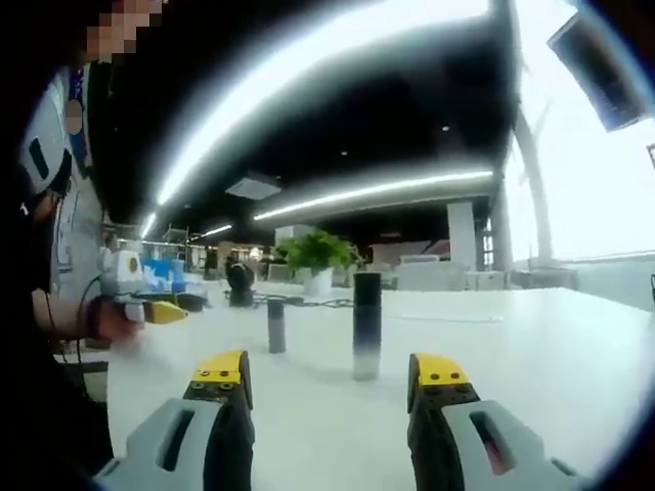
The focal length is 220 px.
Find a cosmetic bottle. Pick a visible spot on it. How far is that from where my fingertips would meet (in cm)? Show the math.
Where the fingertips would meet: at (355, 340), depth ≈ 12.8 cm
Cosmetic bottle: at (365, 325), depth ≈ 21.9 cm
Ahead = object depth - fingertip depth = 21.9 - 12.8 = 9.1 cm
Right of the fingertips ≈ 1.9 cm
Down from the fingertips ≈ 2.2 cm
Total distance = √(ahead² + right² + down²) = √(9.1² + 1.9² + 2.2²) = 9.6 cm
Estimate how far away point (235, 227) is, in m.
4.885
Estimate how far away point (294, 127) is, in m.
2.405
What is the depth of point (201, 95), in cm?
154.9
